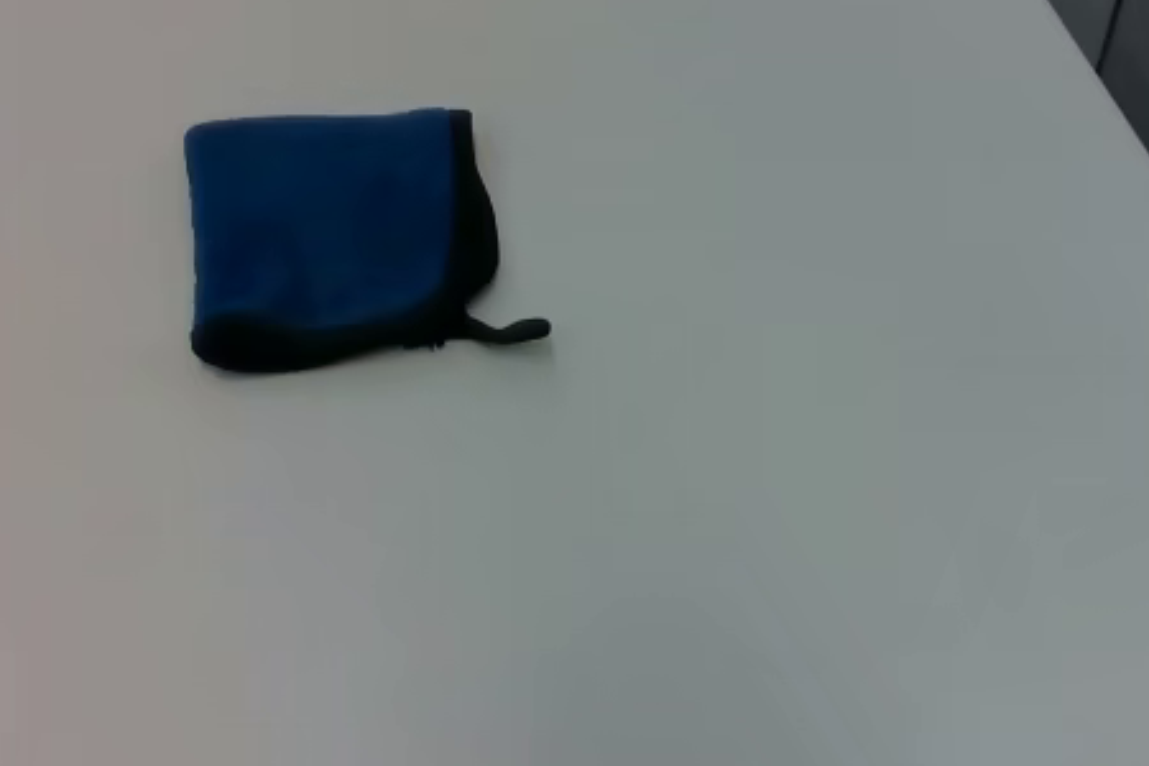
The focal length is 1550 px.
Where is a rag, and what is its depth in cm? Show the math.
Position in the image: (328, 238)
Edges: (195, 248), (496, 233)
Size in pixels = sqrt((496 - 195)^2 + (248 - 233)^2) = 301 px
True size: about 11.1 cm
Depth = focal length * true size / size in pixels = 1550 * 11.1 / 301 = 57.2 cm
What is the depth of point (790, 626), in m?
0.52
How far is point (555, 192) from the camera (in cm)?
62.2
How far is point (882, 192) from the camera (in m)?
0.63
